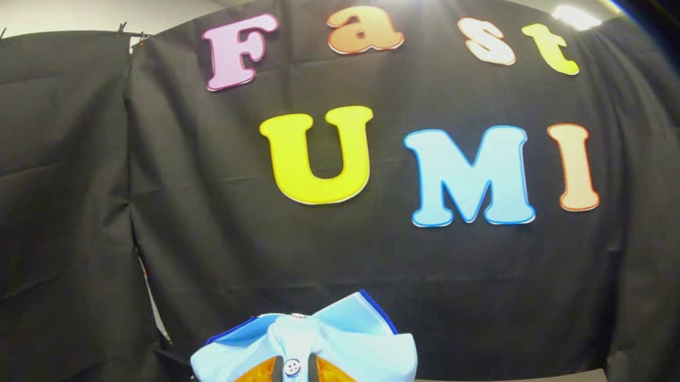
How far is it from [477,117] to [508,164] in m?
0.175

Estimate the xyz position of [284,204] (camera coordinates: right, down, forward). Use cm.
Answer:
(-16.5, 4.5, 86.7)

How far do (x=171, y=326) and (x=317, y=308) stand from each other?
54.6 centimetres

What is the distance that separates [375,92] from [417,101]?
12.5 centimetres

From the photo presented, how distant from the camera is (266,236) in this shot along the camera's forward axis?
86.1 centimetres

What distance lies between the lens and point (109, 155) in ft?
2.493

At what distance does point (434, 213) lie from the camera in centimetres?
79.9

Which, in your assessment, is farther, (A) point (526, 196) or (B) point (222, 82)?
(B) point (222, 82)

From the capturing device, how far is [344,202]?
0.855m

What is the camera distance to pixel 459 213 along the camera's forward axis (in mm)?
780

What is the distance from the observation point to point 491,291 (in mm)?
742

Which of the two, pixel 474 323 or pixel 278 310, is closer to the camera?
pixel 474 323

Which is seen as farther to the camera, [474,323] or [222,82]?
[222,82]

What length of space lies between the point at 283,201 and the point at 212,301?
0.461 m

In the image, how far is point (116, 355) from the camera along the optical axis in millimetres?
594

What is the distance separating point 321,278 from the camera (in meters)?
0.849

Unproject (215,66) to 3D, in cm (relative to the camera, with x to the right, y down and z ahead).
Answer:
(-39.7, -51.5, 86.3)

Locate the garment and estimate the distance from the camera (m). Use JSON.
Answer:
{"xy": [338, 350], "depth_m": 0.131}
